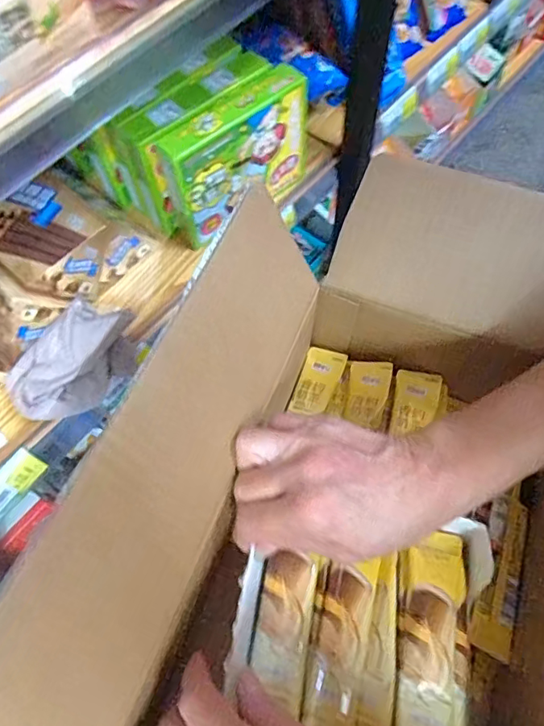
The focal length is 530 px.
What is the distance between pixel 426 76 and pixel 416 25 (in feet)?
0.231

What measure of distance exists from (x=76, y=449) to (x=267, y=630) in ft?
1.697

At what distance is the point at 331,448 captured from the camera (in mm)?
301

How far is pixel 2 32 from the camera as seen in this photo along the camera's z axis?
28.7 centimetres

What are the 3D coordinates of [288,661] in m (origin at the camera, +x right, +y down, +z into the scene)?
(0.010, 0.179, 0.318)

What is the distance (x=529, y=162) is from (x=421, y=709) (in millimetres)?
1333

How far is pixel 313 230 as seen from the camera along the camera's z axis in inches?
36.22

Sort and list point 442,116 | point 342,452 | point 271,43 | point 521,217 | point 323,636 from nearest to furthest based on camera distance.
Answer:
point 342,452
point 323,636
point 521,217
point 271,43
point 442,116

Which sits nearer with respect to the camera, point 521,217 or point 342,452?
point 342,452

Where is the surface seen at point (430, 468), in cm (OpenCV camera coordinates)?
(8.8, 5.9, 29.8)

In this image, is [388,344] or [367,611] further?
[388,344]

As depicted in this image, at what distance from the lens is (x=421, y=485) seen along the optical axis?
294mm

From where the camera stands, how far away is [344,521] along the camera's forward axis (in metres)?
0.287

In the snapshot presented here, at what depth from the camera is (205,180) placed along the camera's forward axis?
553mm

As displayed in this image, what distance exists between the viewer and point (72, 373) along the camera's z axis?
523 millimetres

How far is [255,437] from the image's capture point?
32.0 cm

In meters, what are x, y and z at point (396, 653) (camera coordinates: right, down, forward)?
(0.077, 0.178, 0.330)

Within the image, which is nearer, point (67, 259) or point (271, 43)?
point (67, 259)

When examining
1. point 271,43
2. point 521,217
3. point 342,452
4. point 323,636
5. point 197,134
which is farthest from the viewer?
point 271,43

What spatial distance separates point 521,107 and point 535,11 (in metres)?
0.225

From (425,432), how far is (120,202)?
505 mm

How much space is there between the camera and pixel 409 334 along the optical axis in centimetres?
42.4

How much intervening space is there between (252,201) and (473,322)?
18.7cm
